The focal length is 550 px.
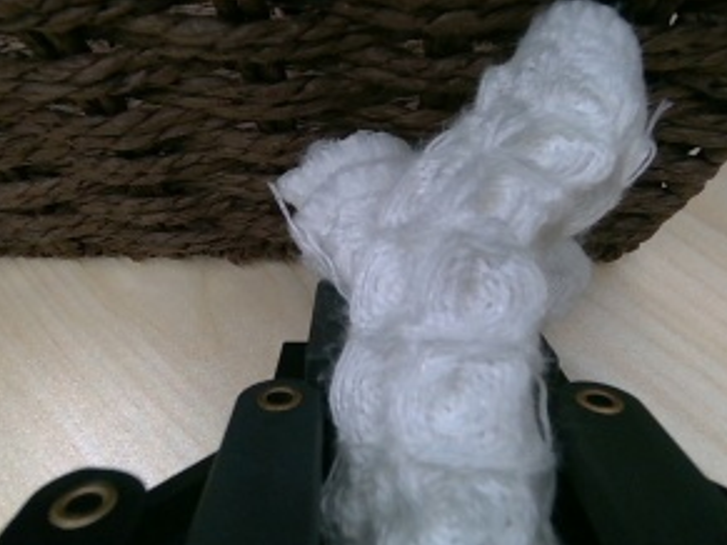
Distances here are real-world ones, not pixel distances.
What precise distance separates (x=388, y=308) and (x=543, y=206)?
0.075 ft

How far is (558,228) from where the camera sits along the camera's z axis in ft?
0.229

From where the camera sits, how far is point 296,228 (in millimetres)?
85

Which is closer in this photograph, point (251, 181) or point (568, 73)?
point (568, 73)

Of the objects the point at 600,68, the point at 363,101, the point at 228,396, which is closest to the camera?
the point at 600,68

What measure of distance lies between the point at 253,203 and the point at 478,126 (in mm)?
55

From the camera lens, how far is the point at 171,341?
0.125 meters

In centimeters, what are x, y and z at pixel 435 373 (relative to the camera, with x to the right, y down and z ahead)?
(0.8, 1.2, 6.3)

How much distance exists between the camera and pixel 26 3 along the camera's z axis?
0.065 meters

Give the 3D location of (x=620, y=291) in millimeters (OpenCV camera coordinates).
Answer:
(62, 5, 131)

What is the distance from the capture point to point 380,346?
0.069 metres

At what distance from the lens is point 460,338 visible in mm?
65

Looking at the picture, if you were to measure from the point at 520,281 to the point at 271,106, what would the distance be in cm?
4.7

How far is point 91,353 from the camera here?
123mm

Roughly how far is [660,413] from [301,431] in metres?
0.090

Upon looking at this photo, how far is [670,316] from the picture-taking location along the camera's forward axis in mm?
128

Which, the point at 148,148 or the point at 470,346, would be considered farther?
the point at 148,148
